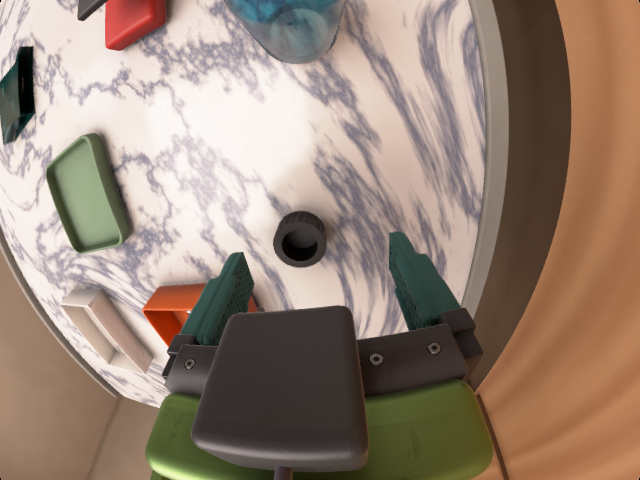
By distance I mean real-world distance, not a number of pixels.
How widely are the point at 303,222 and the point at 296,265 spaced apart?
0.135 ft

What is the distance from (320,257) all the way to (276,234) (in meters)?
0.042

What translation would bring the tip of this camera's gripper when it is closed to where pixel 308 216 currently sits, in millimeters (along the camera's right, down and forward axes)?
(-8, -33, 40)

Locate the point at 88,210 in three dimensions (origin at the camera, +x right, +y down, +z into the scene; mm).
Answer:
(-287, -37, 198)

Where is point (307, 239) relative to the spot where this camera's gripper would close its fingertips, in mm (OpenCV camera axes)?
(-10, -14, 61)

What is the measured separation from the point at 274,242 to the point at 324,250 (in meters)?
0.042

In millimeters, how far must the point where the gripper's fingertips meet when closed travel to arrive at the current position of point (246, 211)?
90

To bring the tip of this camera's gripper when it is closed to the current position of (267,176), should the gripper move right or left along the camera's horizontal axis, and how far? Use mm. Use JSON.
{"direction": "left", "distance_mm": 42}

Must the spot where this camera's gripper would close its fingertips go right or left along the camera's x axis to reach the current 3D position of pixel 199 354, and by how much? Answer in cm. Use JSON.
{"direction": "left", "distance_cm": 4.0}

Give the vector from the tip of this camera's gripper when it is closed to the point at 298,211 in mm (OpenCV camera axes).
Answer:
(-17, -38, 48)

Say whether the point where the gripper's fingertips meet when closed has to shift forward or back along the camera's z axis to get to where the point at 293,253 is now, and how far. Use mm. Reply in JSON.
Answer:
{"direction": "forward", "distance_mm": 54}

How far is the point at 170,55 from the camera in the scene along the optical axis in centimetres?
13.5

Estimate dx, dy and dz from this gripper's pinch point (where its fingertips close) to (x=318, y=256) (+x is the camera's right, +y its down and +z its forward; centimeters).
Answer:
(0.1, 0.1, 4.4)

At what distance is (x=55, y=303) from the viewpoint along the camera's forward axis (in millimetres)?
304

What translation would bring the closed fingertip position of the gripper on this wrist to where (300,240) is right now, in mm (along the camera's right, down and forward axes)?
(-16, -13, 61)

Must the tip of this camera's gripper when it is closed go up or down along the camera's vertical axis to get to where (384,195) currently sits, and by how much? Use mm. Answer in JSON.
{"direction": "up", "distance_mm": 52}

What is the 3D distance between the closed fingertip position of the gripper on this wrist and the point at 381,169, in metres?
0.095

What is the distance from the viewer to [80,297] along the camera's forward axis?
0.243 meters

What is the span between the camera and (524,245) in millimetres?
775

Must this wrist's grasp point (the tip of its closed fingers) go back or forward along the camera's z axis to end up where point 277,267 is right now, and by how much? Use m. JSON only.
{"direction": "forward", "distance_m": 0.078}
